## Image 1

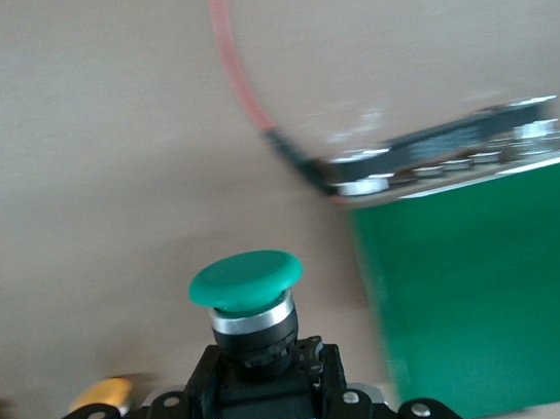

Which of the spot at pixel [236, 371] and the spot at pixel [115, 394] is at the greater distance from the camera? the spot at pixel [115, 394]
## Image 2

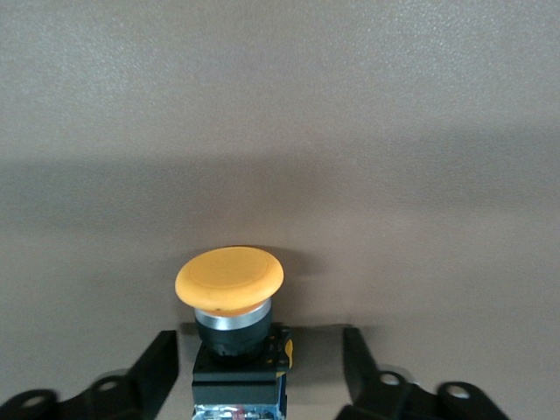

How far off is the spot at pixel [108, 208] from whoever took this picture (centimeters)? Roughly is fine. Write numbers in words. fourteen centimetres
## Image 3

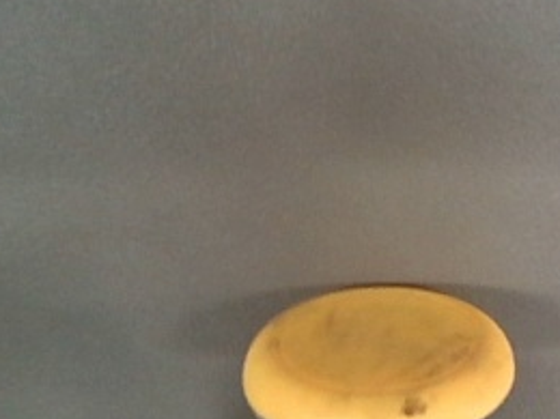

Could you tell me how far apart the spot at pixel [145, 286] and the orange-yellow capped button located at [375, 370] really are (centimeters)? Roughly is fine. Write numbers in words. four centimetres
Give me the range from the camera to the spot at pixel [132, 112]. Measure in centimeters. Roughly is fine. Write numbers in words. thirteen centimetres
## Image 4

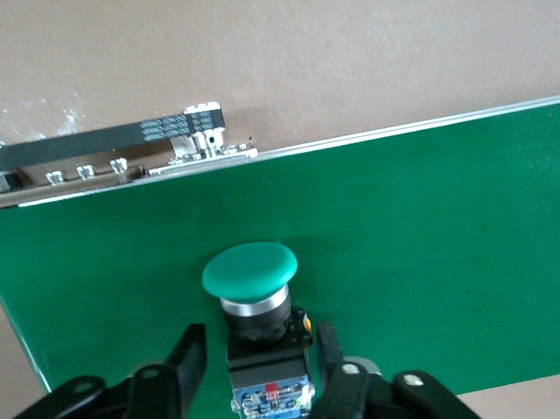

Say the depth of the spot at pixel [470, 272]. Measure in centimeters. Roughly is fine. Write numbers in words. seventeen centimetres
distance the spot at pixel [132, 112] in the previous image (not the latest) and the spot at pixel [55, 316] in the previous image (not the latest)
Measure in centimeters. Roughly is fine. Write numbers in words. four centimetres
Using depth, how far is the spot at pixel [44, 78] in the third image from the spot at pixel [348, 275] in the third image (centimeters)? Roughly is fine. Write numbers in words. five centimetres
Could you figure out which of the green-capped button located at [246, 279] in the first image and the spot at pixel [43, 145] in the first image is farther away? the spot at pixel [43, 145] in the first image
